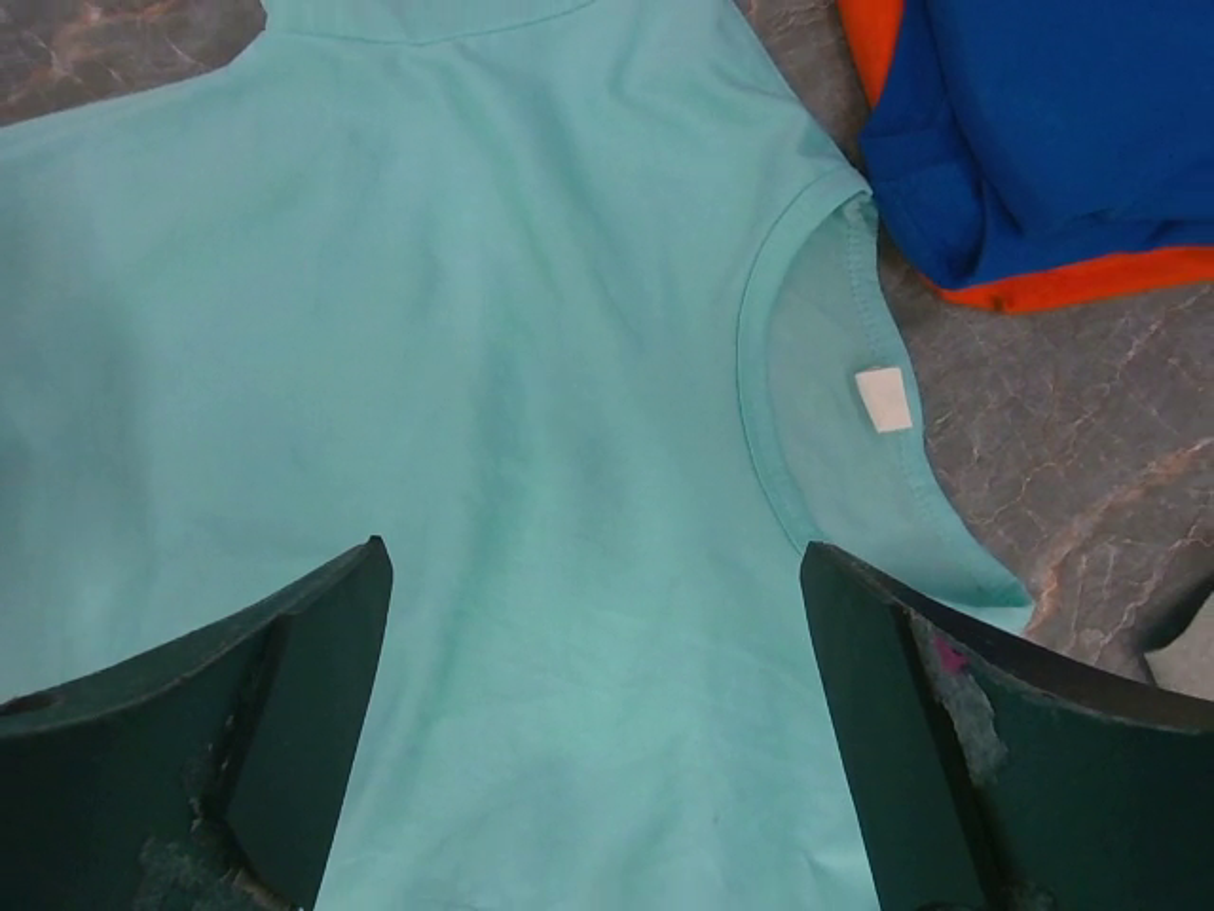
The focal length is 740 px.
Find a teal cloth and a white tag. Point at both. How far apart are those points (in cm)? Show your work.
Teal cloth: pixel (496, 285), depth: about 30.9 cm
White tag: pixel (882, 390), depth: about 30.0 cm
Gap across the image: about 16.4 cm
Depth gap = 30.9 - 30.0 = 0.9 cm
Distance = sqrt(gap across the image^2 + depth gap^2) = sqrt(16.4^2 + 0.9^2) = 16.4 cm
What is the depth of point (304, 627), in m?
0.107
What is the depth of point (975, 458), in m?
0.312
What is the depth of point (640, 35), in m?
0.324
